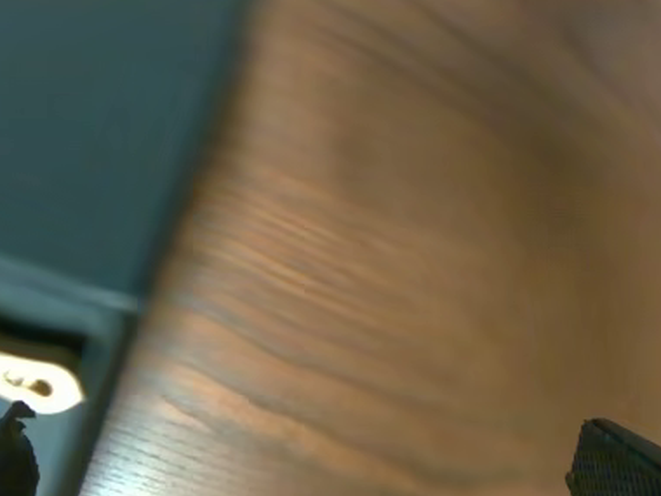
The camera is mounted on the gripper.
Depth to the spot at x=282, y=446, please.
27.5 cm from the camera.
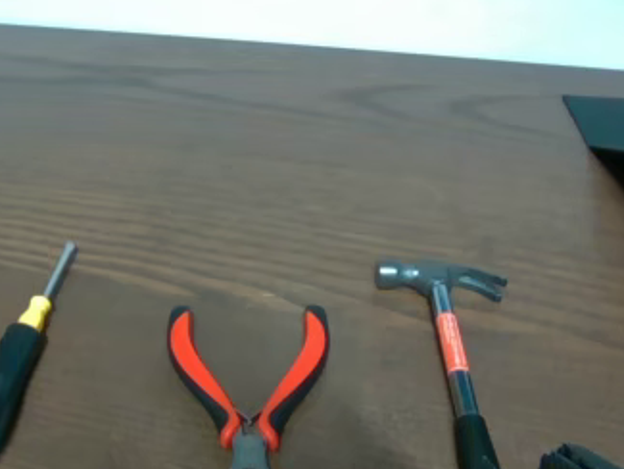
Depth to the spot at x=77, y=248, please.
35.5 cm from the camera.
